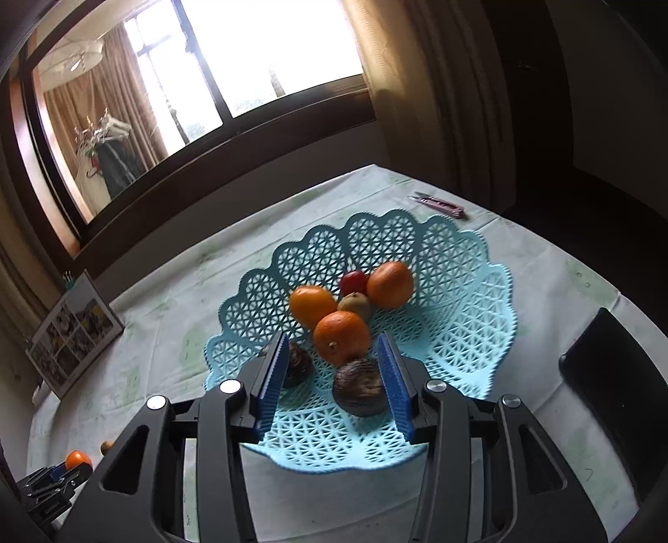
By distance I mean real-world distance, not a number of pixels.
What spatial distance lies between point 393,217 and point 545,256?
0.162 metres

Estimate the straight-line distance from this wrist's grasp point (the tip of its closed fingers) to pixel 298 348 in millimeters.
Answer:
61

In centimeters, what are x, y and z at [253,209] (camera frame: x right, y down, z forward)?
(-23.4, -19.7, 73.4)

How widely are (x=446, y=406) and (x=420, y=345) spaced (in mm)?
119

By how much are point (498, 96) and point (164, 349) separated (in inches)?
56.90

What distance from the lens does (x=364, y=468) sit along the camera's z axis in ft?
0.271

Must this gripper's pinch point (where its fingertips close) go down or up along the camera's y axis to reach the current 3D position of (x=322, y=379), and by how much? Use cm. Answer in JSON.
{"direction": "down", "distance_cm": 4.3}

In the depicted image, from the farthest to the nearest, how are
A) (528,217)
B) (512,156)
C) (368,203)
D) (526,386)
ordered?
(528,217) → (512,156) → (368,203) → (526,386)

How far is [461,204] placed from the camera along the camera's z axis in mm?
299

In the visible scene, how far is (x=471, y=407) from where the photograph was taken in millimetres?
67

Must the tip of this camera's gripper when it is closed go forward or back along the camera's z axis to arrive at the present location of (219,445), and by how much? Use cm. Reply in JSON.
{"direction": "back", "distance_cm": 8.0}

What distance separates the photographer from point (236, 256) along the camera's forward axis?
1.302 feet

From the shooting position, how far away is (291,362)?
0.173 m

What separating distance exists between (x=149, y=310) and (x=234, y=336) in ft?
1.018

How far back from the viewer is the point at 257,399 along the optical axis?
7.3cm

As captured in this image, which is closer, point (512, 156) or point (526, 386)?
point (526, 386)

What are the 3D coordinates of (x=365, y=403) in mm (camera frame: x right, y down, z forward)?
(20, 76, 138)

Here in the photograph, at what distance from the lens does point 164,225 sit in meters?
0.658

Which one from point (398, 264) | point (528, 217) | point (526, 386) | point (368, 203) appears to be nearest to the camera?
point (526, 386)

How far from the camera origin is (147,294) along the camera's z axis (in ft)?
1.390

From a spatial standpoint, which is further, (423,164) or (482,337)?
(423,164)

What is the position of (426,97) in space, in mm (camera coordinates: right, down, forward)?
(268, -497, 560)

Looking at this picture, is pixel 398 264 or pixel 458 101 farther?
pixel 458 101

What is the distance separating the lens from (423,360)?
16.6 cm

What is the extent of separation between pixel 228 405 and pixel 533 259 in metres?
0.266

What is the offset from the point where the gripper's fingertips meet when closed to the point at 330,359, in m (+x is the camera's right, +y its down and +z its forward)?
(-0.002, 0.021, 0.039)

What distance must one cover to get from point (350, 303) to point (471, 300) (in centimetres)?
9.1
